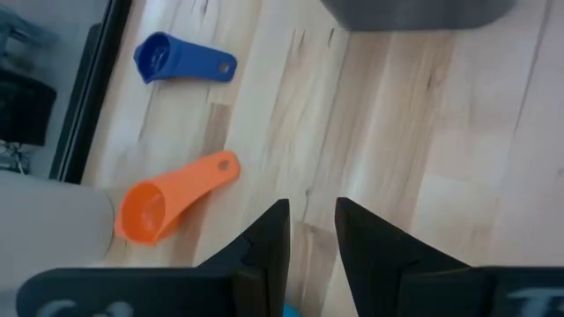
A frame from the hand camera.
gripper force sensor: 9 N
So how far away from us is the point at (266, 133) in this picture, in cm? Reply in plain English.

From the lens, the point at (266, 133) is about 25.5cm away.

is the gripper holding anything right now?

no, there's nothing to be seen held between its fingertips.

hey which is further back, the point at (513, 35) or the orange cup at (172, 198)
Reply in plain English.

Of the pair the point at (513, 35) and the orange cup at (172, 198), the one farther out is the orange cup at (172, 198).

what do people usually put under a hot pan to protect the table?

a trivet or heat mat

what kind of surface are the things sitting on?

they're on a light wooden surface with visible grain.

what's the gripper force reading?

the gripper force reads 9 N.

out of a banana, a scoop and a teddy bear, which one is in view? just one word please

scoop

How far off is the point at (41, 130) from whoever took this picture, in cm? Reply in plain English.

The point at (41, 130) sits 223.8cm from the camera.

